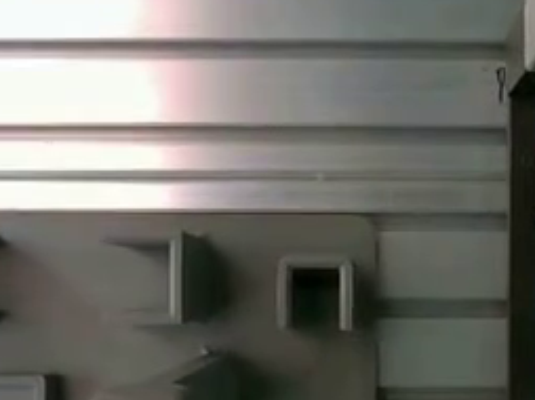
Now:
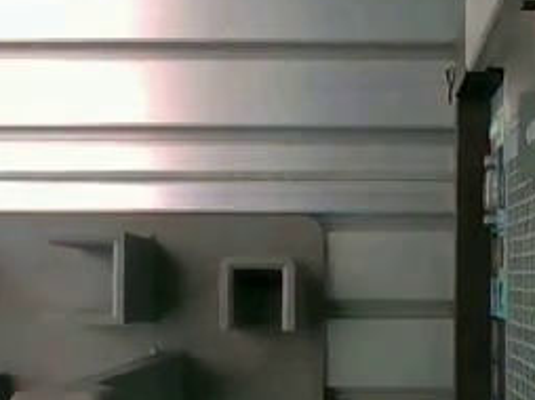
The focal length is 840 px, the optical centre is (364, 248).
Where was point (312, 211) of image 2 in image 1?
[365, 211]
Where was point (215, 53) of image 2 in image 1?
[266, 53]
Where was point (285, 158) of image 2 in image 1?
[336, 158]
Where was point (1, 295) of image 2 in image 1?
[52, 295]
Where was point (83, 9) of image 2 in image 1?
[133, 8]
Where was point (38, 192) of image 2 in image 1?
[89, 192]
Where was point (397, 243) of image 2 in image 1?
[447, 242]
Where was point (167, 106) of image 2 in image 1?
[217, 105]
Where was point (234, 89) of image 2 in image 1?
[285, 88]
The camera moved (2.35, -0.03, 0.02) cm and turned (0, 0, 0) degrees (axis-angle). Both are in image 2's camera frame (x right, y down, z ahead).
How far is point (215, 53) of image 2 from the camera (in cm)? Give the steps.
In image 1: (266, 53)
Lens distortion: small
Without the rotation = (266, 53) rotated by (0, 0, 0) degrees = (266, 53)
Parallax in x = 266 − 215 = 51 px
Pixels from centre = 266 − 364 = -98 px
Depth = (focal length × move right − pixels from centre × move ahead) / parallax = (840 × 2.35 − (-98) × 0.02) / 51 = (1974 − (-1.96)) / 51 = 1975.96 / 51 = 38.7 cm
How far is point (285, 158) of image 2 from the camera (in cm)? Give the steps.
In image 1: (336, 158)
Lens distortion: small
Without the rotation = (336, 158) rotated by (0, 0, 0) degrees = (336, 158)
Parallax in x = 336 − 285 = 51 px
Pixels from centre = 336 − 364 = -28 px
Depth = (focal length × move right − pixels from centre × move ahead) / parallax = (840 × 2.35 − (-28) × 0.02) / 51 = (1974 − (-0.56)) / 51 = 1974.56 / 51 = 38.7 cm
